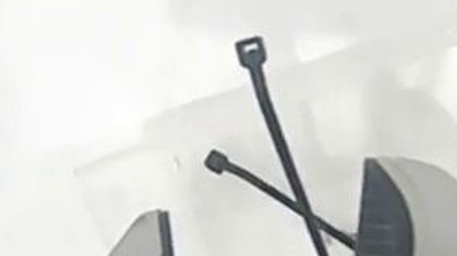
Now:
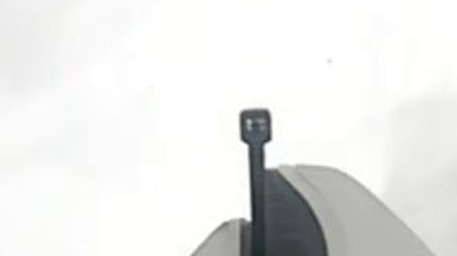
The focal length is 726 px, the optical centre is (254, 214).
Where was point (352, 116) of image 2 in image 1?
out of view
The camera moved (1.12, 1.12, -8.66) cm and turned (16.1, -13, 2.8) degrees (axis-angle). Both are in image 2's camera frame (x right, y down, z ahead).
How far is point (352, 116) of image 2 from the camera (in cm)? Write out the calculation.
Match in image 1: out of view, so can't triangulate
Depth by eye ≈ 25.1 cm
